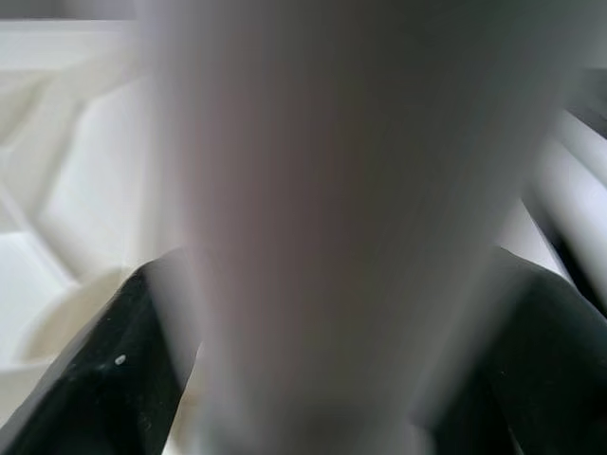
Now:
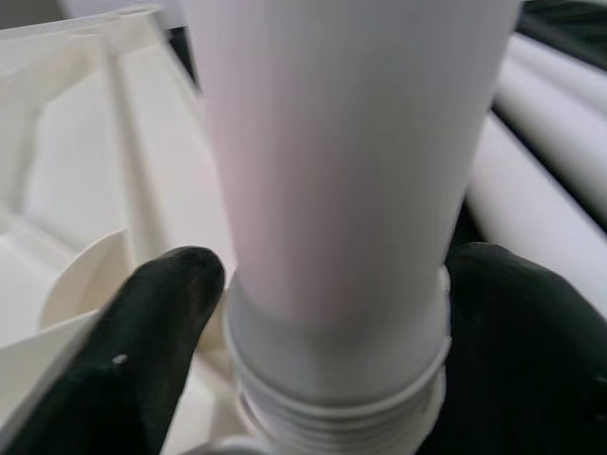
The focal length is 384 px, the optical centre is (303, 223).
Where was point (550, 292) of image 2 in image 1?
on the gripper
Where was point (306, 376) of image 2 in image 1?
out of view
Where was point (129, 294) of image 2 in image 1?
on the gripper
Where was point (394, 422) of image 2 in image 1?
out of view
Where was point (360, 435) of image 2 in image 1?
out of view
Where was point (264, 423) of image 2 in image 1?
out of view
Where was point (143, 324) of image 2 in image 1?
on the gripper
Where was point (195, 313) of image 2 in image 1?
on the gripper
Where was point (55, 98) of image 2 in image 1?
[101, 93]
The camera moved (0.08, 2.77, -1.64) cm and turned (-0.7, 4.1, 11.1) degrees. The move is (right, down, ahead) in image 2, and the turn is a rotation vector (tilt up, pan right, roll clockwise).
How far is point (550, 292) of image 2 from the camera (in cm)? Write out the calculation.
In image 1: it moves with the camera, so can't triangulate
Depth ≈ 6.8 cm
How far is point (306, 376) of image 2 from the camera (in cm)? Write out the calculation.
In image 1: out of view, so can't triangulate
Depth ≈ 6.4 cm
